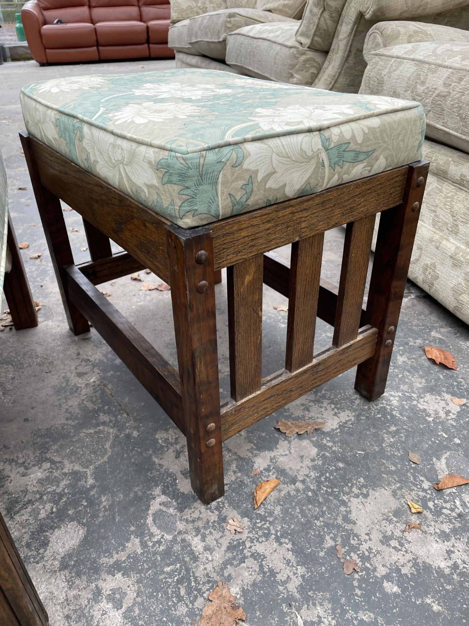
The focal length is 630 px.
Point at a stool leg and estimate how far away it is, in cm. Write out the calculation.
Position in the image: (198, 355)
Endpoints: (187, 231), (209, 502)
Span in pixels = √((209 - 187)² + (502 - 231)²) = 272 px
True span ≈ 37.5 cm
Depth = focal length · true span / span in pixels = 630 · 37.5 / 272 = 86.9 cm
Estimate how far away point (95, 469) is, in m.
1.092
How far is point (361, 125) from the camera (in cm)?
89.6
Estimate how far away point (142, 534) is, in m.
0.987
